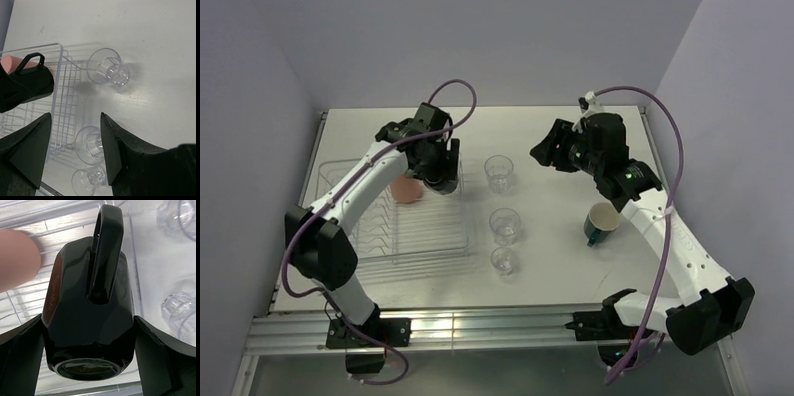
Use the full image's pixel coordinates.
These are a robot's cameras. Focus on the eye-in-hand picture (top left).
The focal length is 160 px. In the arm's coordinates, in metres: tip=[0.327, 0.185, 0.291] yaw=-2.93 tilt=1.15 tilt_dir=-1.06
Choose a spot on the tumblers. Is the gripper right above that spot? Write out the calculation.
Tumblers: at (89, 145)
Spot straight below the gripper: (144, 123)
Gap right in the picture ≈ -0.151 m
Gap up in the picture ≈ -0.059 m
Picture right, in the arm's axes = (cos(yaw), sin(yaw)) = (cos(-2.93), sin(-2.93)) = (-0.978, -0.210)
Picture up, in the arm's axes = (-sin(yaw), cos(yaw)) = (0.210, -0.978)
Move = gap right × picture right + gap up × picture up = -0.151 × (-0.978, -0.210) + (-0.059) × (0.210, -0.978) = (0.135, 0.089) m
Goal = tip + move = (0.327, 0.185) + (0.135, 0.089) = (0.462, 0.274) m
Distance to move = √(0.135² + 0.089²) = 0.162 m
Lined up (within 0.02 m)? 0.162 ≥ 0.02, so no
